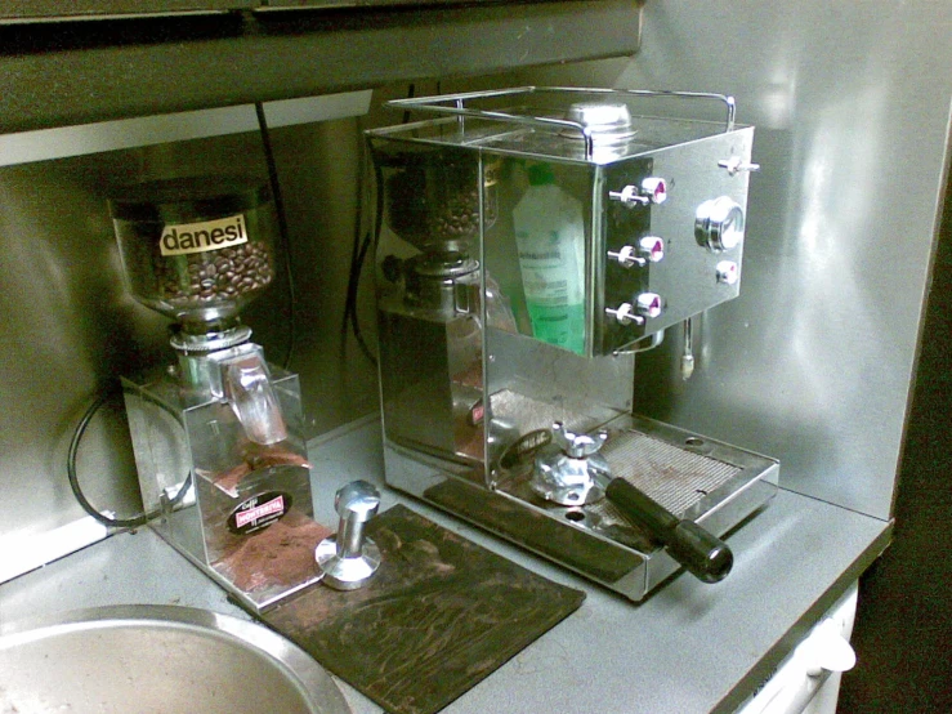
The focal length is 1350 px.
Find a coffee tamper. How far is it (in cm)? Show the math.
Location: (351, 540)
Opposite edges: (342, 589), (361, 481)
Span in the image = √((361 − 342)² + (589 − 481)²) = 110 px
Physical span ≈ 8.6 cm
Distance = focal length × physical span ÷ span in the image = 1350 × 8.6 ÷ 110 = 105.5 cm
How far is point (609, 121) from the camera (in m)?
1.027
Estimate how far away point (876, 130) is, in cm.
106.1
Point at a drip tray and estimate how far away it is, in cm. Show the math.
Location: (597, 525)
Opposite edges: (415, 494), (774, 482)
Span in the image = √((774 − 415)² + (494 − 482)²) = 359 px
Physical span ≈ 29.5 cm
Distance = focal length × physical span ÷ span in the image = 1350 × 29.5 ÷ 359 = 110.9 cm
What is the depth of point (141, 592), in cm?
106.3
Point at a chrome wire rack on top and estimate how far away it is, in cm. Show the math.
Location: (552, 123)
Opposite edges: (387, 105), (734, 107)
Span in the image = √((734 − 387)² + (107 − 105)²) = 347 px
Physical span ≈ 26.9 cm
Distance = focal length × physical span ÷ span in the image = 1350 × 26.9 ÷ 347 = 104.7 cm
